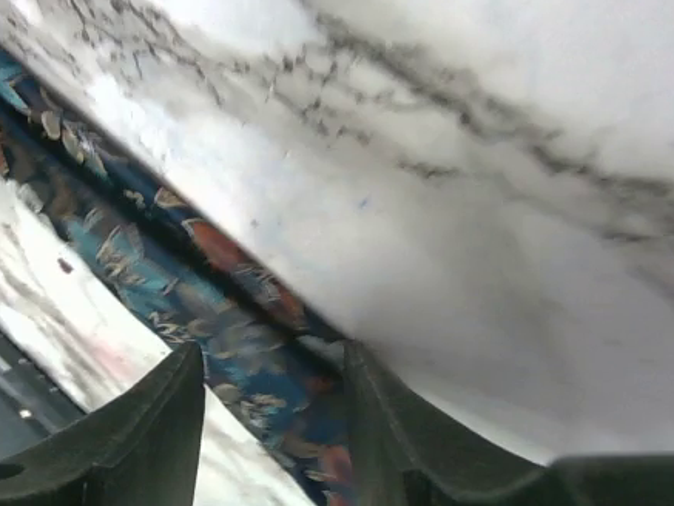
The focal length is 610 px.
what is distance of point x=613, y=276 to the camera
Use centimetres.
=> About 10.2 centimetres.
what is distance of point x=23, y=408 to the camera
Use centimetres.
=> About 41.1 centimetres.
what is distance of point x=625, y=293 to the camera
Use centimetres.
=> About 10.3 centimetres.
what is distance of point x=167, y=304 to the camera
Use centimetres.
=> About 16.6 centimetres.
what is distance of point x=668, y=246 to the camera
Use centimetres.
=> About 9.4 centimetres.
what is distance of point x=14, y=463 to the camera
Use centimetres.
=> About 7.5 centimetres.
